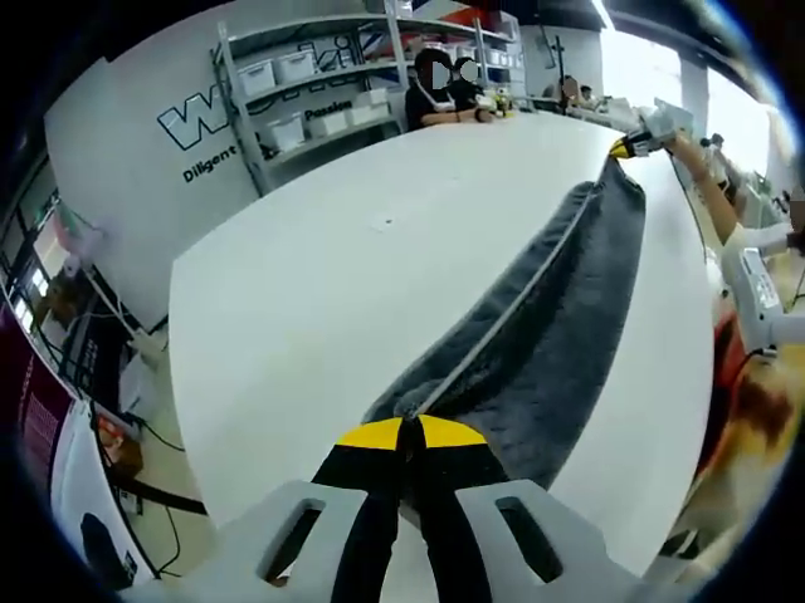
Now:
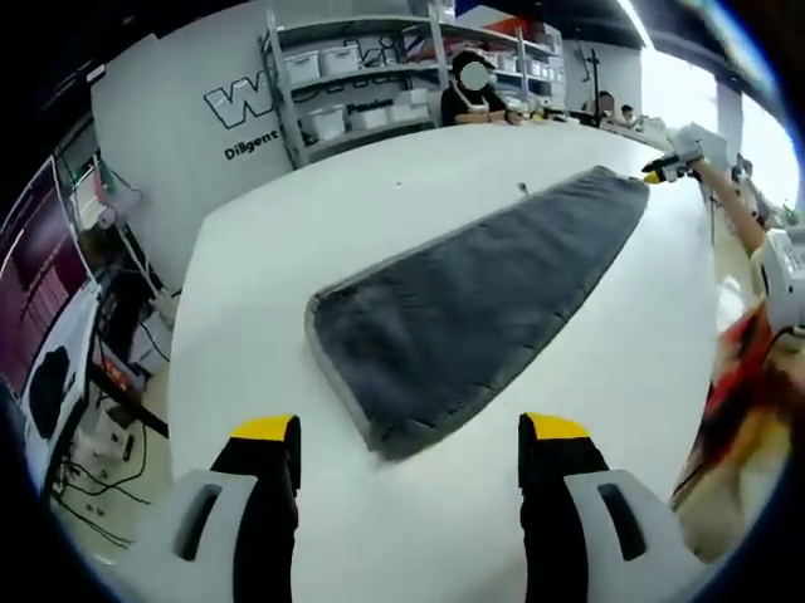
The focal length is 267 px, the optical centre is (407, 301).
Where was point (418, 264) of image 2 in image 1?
[447, 347]
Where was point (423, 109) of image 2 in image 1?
[383, 109]
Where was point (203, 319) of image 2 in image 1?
[210, 418]
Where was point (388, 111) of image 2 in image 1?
[347, 114]
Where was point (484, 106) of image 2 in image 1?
[450, 103]
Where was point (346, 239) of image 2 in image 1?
[351, 308]
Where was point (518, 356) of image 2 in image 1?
[562, 442]
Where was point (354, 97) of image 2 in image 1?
[311, 102]
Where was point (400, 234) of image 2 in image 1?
[412, 299]
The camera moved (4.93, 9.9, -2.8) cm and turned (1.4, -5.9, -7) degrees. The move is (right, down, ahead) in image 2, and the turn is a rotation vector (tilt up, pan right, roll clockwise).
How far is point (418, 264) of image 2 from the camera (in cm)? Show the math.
In image 1: (447, 347)
Lens distortion: small
Without the rotation = (447, 347) rotated by (-1.4, 5.9, 7) degrees = (469, 361)
Disparity in y = 361 − 264 = 97 px
Pixels from centre = 361 − 301 = 60 px
Depth = (focal length × move down − pixels from centre × move ahead) ÷ disparity = (267 × 9.9 − 60 × (-2.8)) ÷ 97 = (2643.3 − (-168)) ÷ 97 = 2811.3 ÷ 97 = 29.0 cm
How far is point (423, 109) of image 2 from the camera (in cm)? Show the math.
In image 1: (383, 109)
Lens distortion: too large to triangulate
Depth by eye ≈ 203.1 cm
